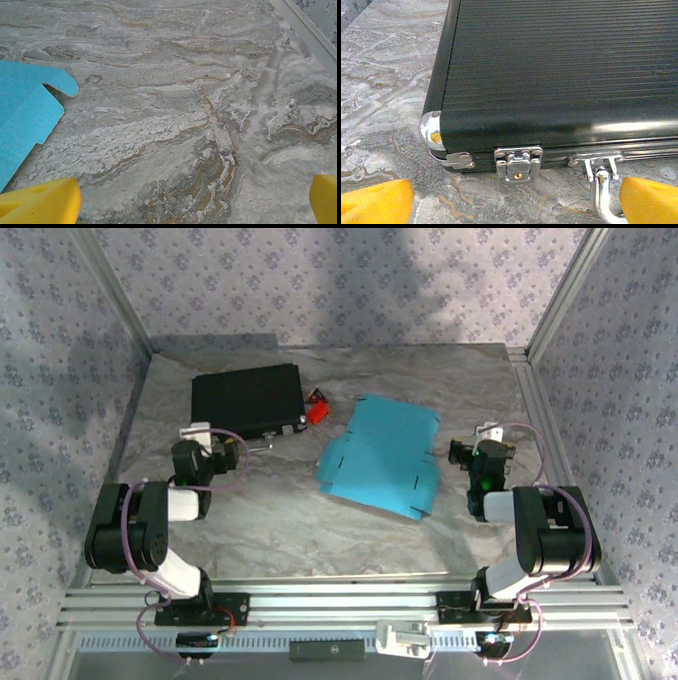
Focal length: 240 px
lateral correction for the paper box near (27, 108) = left
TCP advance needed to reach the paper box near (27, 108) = 8 cm
